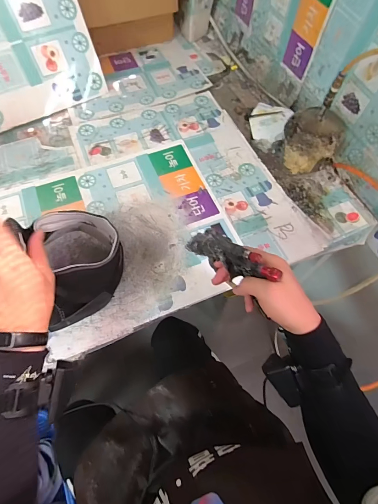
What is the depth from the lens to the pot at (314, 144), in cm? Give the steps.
Edges: (311, 107), (311, 172)
Physical size parallel to the image plane ≈ 14.0 cm
Size in pixels = 172 - 107 = 65 px
Focal length ≈ 290 px
Distance = focal length * physical size / size in pixels = 290 * 14.0 / 65 = 62.5 cm
